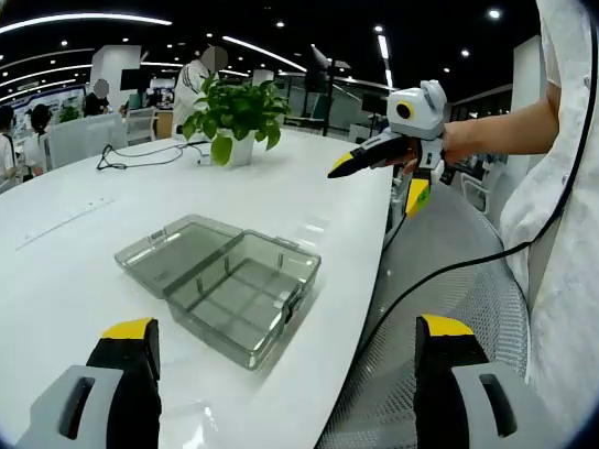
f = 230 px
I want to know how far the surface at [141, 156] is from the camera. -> Its depth is about 74.1 centimeters.
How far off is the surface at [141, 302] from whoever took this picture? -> I'd estimate 22.2 centimeters.
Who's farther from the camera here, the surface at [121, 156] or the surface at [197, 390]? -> Looks like the surface at [121, 156].
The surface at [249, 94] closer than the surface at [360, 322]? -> No
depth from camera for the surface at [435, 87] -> Depth: 23.1 centimeters.
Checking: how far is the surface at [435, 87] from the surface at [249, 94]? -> 53.9 centimeters
